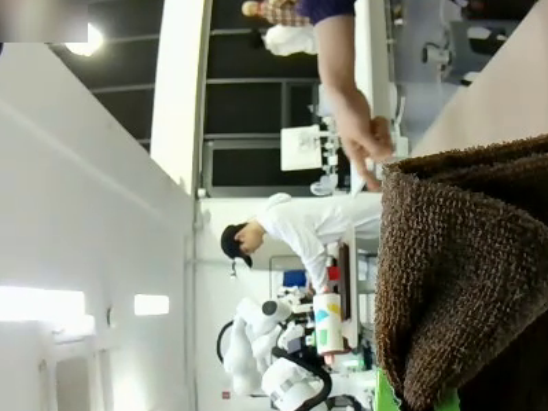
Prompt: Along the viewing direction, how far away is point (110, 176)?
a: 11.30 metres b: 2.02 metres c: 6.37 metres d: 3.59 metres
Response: d

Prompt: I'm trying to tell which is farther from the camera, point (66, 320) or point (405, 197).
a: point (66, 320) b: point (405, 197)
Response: a

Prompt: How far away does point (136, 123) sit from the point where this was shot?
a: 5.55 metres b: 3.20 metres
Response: a

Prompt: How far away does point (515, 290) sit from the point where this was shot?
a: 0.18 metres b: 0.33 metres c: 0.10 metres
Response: c

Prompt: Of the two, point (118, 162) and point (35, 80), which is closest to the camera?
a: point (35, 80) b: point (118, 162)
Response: a

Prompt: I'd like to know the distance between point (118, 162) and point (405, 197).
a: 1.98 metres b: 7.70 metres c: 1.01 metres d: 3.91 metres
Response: d

